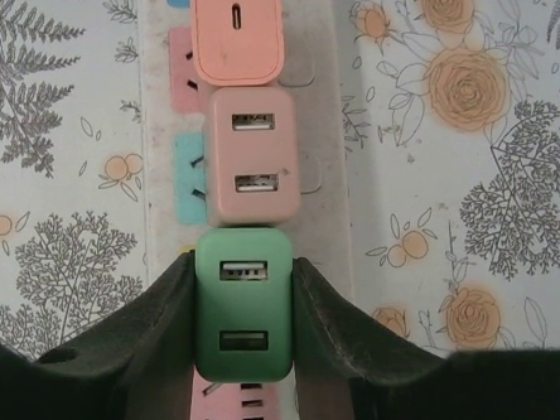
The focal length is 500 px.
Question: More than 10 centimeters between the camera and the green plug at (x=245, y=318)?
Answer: yes

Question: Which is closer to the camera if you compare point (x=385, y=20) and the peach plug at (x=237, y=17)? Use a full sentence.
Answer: Looking at point (x=385, y=20) and the peach plug at (x=237, y=17), what sits nearer the lens is the peach plug at (x=237, y=17).

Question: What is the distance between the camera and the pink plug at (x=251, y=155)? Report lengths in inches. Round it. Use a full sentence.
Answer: The distance between the lens and the pink plug at (x=251, y=155) is 6 inches.

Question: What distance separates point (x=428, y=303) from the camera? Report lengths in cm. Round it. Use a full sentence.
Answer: The distance between the lens and point (x=428, y=303) is 23 centimeters.

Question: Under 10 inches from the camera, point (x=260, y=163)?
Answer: yes

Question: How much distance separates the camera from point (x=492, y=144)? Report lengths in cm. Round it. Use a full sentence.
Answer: From the lens, point (x=492, y=144) is about 24 centimeters away.

